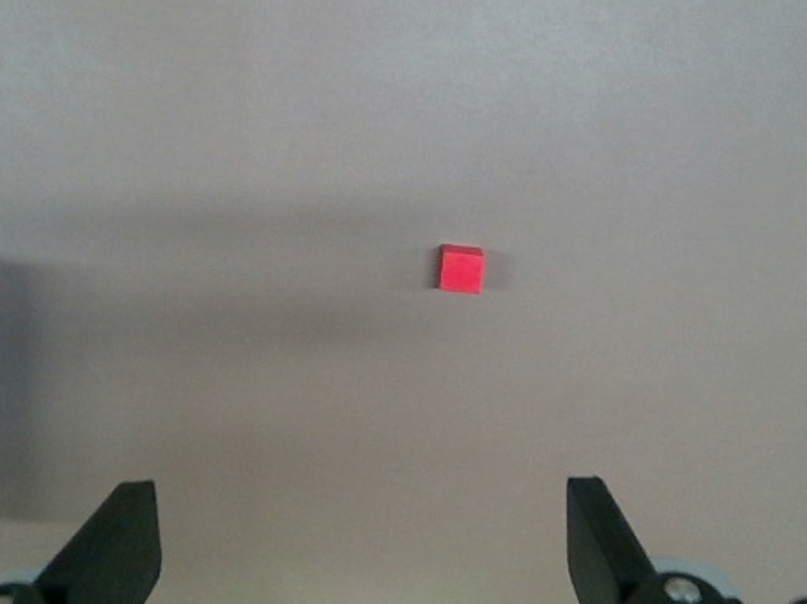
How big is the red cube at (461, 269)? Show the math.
Real span ≈ 4.3 cm
Edges: (434, 267), (484, 272)
Span in the image = √((484 − 434)² + (272 − 267)²) = 50 px
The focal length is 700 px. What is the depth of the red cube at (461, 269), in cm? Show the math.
Distance from the camera = focal length × real span / span in the image = 700 × 4.3 / 50 = 60.2 cm
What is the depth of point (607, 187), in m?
0.620
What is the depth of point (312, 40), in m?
0.599
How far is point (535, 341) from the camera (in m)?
0.647
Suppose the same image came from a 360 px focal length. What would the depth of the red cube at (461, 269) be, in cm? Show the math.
Distance from the camera = focal length × real span / span in the image = 360 × 4.3 / 50 = 31.0 cm
